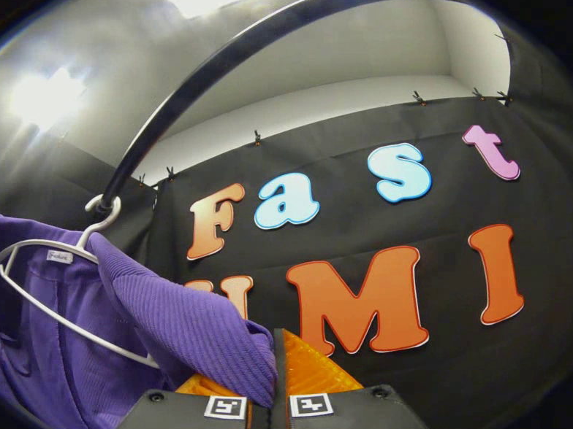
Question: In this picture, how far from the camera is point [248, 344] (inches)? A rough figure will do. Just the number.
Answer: 4

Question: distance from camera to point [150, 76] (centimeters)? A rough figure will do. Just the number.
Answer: 146

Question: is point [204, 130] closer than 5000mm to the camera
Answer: Yes

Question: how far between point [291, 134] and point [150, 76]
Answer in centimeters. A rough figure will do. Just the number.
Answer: 158

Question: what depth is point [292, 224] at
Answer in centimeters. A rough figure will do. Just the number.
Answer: 80

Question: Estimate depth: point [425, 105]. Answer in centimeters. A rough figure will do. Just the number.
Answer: 81

